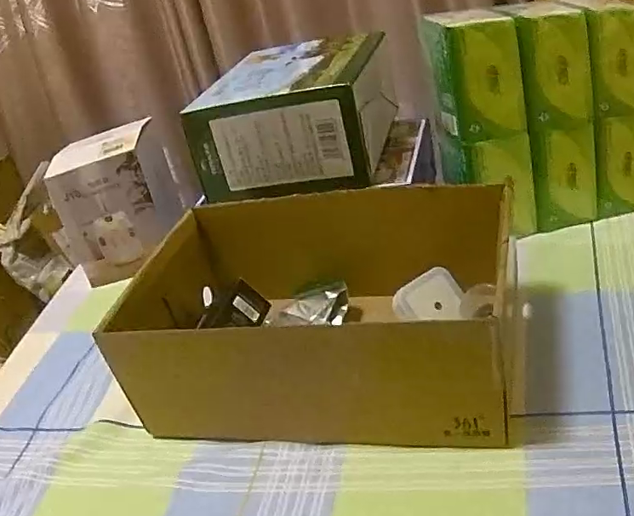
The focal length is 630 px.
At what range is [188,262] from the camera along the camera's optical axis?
26.18 inches

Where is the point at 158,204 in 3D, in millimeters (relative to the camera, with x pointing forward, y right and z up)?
(831, -209, 76)

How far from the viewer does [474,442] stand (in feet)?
1.551

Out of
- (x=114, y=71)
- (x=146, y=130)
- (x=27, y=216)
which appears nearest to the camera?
(x=146, y=130)

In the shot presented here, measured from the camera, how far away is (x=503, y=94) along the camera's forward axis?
650 millimetres

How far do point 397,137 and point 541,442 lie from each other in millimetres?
484

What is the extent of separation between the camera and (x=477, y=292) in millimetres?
620

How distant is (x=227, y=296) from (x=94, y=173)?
1.005ft

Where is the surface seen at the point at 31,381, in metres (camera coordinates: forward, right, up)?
(0.714, -0.350, -0.134)

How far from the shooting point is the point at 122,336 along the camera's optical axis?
0.508 meters

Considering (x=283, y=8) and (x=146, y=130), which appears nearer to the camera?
(x=146, y=130)

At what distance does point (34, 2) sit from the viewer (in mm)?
1684

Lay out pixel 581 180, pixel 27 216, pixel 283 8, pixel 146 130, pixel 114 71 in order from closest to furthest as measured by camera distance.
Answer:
pixel 581 180 < pixel 146 130 < pixel 27 216 < pixel 283 8 < pixel 114 71

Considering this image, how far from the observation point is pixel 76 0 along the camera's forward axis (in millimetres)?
1691

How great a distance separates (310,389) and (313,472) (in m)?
0.073

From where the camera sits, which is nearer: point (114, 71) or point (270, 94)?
point (270, 94)

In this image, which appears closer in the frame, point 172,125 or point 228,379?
point 228,379

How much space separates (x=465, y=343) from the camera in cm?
42.3

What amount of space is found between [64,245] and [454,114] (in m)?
1.019

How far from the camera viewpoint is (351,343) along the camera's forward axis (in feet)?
1.468

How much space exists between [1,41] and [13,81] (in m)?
0.144

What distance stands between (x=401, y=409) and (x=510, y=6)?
480 mm

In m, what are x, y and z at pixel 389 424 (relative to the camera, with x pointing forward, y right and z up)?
(0.486, 0.057, -0.130)
